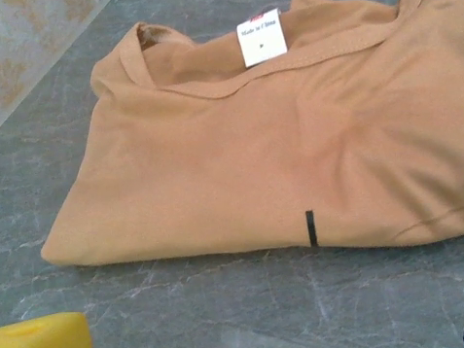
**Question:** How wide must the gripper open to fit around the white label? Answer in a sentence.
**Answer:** Side to side, the width of the white label is about 2.4 centimetres.

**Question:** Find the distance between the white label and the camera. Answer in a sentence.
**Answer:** In this image, the depth of the white label is roughly 21.5 centimetres.

